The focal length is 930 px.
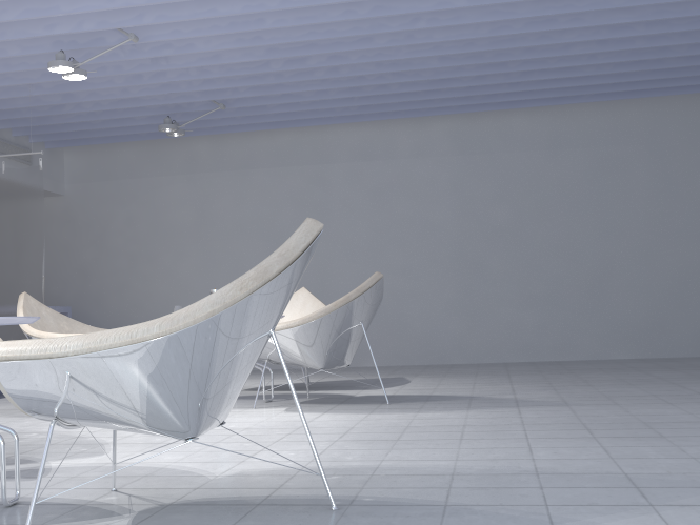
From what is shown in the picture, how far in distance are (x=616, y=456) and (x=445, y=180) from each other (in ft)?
21.9

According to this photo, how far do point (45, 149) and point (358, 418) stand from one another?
649 centimetres

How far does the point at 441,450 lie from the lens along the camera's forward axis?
3389 millimetres

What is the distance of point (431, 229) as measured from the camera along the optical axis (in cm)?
963

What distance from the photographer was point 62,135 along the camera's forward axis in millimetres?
9435

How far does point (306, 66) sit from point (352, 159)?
2.57 metres

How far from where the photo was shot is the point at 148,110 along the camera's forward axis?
28.1ft

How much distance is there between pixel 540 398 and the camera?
536 cm

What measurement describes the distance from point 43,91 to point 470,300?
15.0ft

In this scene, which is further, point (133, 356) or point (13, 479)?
point (13, 479)

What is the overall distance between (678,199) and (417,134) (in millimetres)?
2616

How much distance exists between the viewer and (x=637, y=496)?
8.06ft

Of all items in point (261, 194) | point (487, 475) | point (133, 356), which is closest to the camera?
point (133, 356)

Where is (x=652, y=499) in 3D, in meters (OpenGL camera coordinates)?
(0.77, -0.60, -2.41)

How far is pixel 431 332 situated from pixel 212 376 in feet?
24.5

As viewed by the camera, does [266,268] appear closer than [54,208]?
Yes

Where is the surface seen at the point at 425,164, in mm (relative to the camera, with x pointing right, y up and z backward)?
(770, 1000, -9676)

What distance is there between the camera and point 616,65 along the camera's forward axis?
7.98 metres

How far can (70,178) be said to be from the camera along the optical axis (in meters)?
10.2

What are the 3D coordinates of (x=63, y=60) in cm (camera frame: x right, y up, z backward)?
(-189, 133, -610)

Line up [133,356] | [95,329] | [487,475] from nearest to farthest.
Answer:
[133,356] < [487,475] < [95,329]

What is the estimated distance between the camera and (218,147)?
32.9ft

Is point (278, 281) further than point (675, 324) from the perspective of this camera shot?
No
